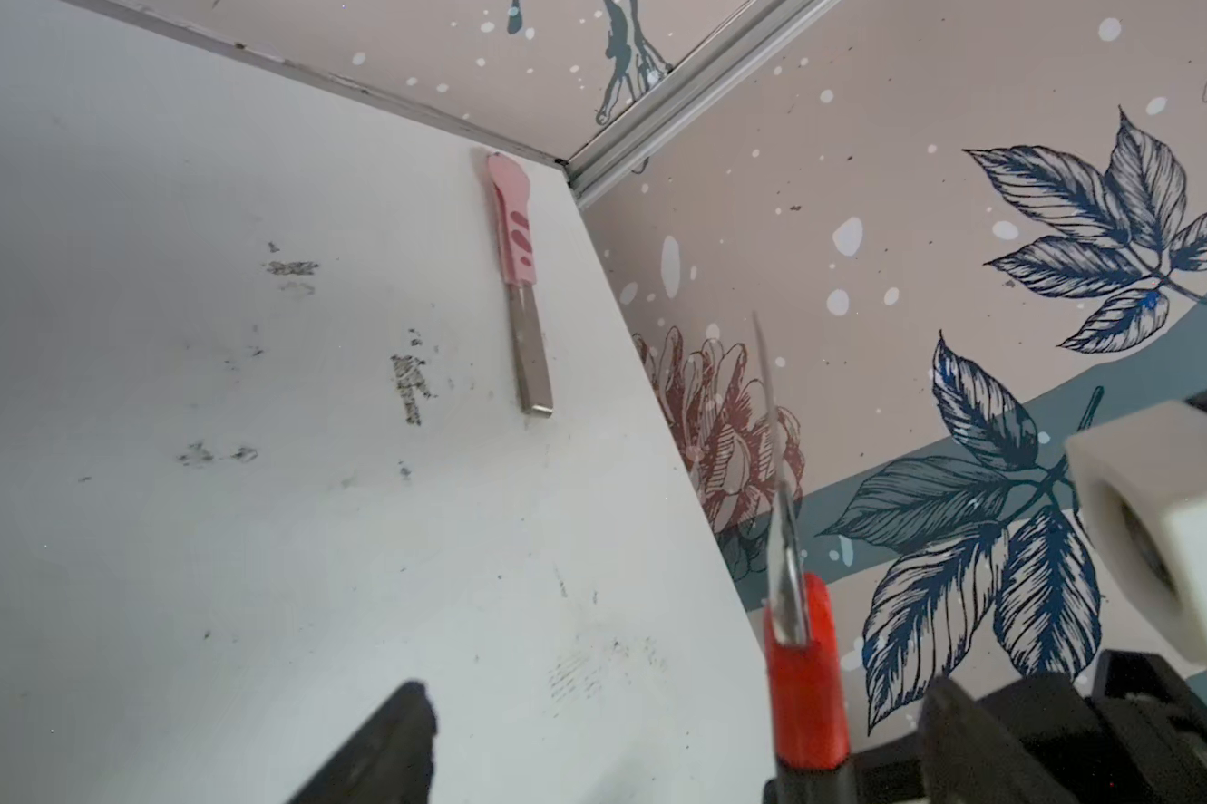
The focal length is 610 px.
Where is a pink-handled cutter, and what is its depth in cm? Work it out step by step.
Location: (504, 169)
Opposite edges: (505, 156), (542, 415)
Apparent span = sqrt((542 - 505)^2 + (415 - 156)^2) = 262 px
True span ≈ 23.2 cm
Distance = focal length * true span / apparent span = 610 * 23.2 / 262 = 54.0 cm
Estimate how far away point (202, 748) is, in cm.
23.8
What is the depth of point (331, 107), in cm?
43.9
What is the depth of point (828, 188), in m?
0.61
